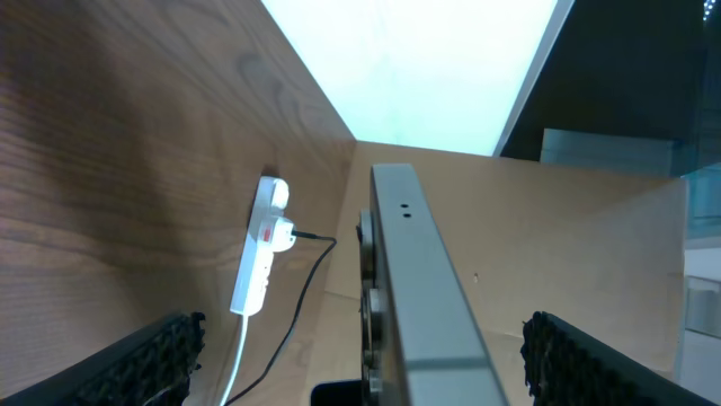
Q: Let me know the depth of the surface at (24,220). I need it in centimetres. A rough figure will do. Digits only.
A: 25
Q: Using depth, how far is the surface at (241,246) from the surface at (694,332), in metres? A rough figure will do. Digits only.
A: 3.13
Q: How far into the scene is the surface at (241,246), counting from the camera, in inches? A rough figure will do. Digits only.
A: 21
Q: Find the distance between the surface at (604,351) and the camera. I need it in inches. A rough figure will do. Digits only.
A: 3
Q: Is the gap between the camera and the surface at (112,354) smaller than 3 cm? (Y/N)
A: N
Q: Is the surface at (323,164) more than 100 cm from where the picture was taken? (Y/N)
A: N
